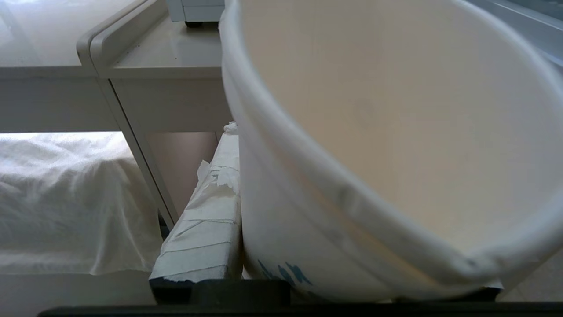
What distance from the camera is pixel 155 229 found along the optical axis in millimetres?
678

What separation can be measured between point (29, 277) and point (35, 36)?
0.606 meters

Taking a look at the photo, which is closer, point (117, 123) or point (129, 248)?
point (117, 123)

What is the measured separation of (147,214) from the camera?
66.6 cm

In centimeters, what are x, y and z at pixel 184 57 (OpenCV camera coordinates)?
(-12.4, -12.9, 35.8)

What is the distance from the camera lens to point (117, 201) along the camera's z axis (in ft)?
2.084

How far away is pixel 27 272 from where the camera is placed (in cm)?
68.2

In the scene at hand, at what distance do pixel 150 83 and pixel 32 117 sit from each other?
190 mm

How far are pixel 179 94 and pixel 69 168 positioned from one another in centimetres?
45.5

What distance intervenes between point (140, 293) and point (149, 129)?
567 mm

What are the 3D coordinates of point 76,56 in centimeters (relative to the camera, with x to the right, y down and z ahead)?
(-26.0, -13.1, 35.8)

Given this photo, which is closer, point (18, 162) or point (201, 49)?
point (201, 49)

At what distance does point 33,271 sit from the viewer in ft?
2.237

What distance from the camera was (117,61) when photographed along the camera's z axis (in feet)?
1.150

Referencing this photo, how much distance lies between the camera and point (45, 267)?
680 mm

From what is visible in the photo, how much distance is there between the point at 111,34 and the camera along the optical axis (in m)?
0.347

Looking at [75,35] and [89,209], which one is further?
[89,209]

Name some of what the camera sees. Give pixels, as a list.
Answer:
- white cup [272, 228]
